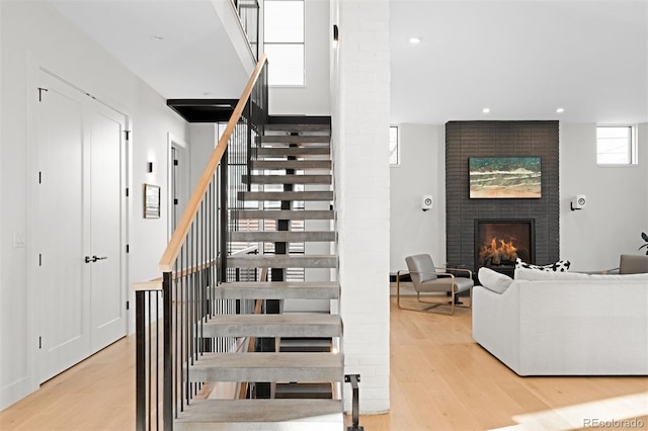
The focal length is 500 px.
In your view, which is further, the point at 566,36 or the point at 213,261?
the point at 566,36

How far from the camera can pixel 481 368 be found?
4.61 meters

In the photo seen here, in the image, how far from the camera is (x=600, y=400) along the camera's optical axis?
3.78 m

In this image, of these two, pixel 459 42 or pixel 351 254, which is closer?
pixel 351 254

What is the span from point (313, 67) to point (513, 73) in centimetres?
319

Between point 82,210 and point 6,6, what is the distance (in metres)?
1.89

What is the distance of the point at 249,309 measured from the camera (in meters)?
5.33

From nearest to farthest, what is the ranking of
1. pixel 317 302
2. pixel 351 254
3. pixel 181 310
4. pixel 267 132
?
pixel 181 310, pixel 351 254, pixel 267 132, pixel 317 302

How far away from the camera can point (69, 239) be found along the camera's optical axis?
4625 mm

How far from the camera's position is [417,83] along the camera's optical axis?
7020 millimetres

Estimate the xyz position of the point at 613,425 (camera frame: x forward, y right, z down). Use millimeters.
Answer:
(3301, 1892, 1375)

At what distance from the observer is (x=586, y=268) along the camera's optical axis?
9656 mm

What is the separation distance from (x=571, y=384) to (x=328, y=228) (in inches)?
183

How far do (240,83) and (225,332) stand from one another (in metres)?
3.71

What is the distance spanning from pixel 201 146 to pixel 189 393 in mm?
5763

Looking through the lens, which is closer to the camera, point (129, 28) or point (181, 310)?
point (181, 310)

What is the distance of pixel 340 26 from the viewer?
3848 millimetres

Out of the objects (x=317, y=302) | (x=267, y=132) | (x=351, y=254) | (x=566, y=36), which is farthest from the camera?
(x=317, y=302)

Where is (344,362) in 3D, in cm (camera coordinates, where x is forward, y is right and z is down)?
(354, 15, 104)

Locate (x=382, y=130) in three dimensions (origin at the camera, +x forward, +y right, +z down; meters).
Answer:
(3.60, 0.42, -0.61)

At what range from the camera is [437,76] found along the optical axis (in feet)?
22.0

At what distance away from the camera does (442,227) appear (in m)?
9.52

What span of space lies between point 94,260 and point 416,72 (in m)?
4.45
